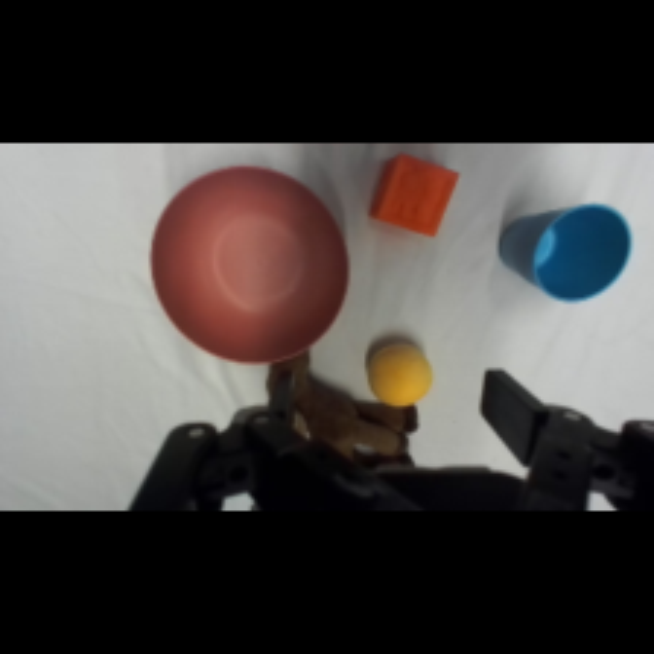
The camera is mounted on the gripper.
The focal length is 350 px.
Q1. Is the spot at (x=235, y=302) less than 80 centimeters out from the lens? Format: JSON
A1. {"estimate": true}

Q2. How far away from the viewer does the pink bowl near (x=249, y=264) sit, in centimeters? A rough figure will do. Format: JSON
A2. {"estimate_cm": 37}

